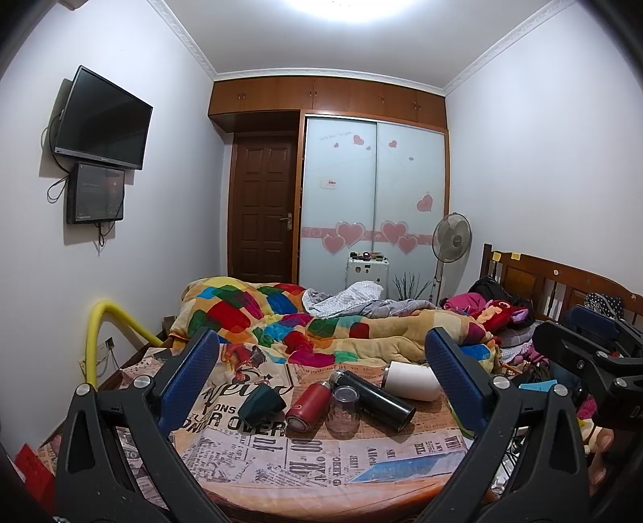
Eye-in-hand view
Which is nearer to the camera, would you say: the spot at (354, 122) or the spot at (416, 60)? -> the spot at (416, 60)
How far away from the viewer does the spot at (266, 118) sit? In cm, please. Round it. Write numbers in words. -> two hundred thirty-five centimetres
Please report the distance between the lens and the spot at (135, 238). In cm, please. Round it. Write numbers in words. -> one hundred twenty-nine centimetres
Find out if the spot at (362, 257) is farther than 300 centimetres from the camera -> no
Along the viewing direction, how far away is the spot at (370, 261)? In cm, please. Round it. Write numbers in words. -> two hundred ten centimetres
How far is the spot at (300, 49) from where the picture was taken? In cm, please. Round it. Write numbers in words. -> one hundred sixty-six centimetres
